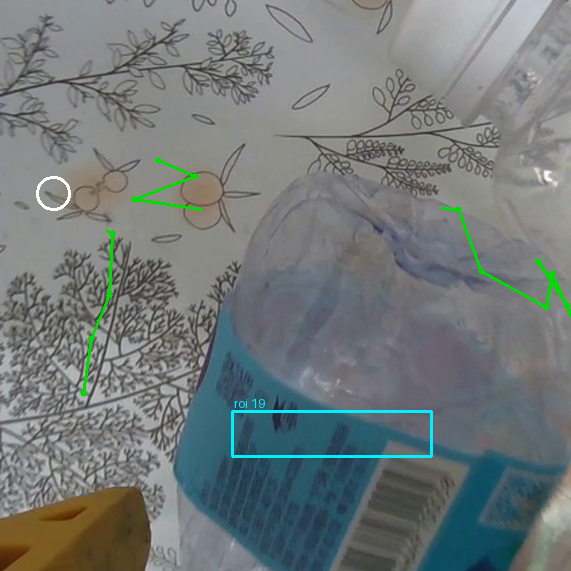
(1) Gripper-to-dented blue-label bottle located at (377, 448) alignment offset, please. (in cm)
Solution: right 0 centimetres, up 2 centimetres
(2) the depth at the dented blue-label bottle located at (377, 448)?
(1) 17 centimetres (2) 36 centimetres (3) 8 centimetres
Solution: 3
